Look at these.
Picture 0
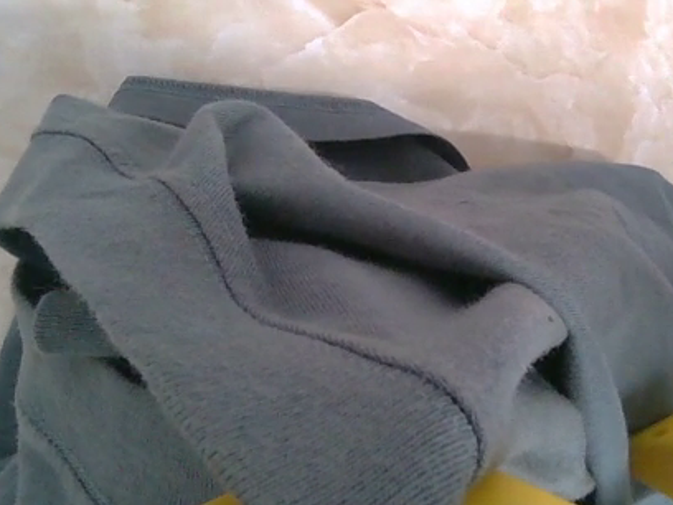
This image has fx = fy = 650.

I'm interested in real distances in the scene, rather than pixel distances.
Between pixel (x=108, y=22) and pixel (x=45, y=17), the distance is 2cm.
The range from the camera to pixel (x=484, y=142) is 33cm.
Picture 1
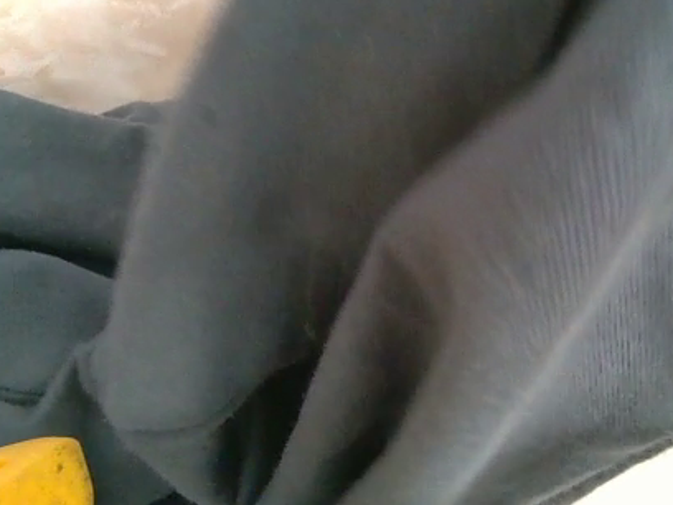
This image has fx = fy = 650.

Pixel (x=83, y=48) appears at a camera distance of 30cm.
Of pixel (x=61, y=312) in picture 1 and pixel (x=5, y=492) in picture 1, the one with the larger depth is pixel (x=61, y=312) in picture 1.
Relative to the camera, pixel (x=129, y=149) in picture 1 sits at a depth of 21cm.
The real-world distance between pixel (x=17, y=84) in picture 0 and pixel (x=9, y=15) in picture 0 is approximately 3cm.
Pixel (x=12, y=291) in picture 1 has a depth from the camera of 19cm.
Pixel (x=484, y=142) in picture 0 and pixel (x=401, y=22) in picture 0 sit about 7cm from each other.
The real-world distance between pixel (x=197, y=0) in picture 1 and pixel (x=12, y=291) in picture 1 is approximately 20cm.
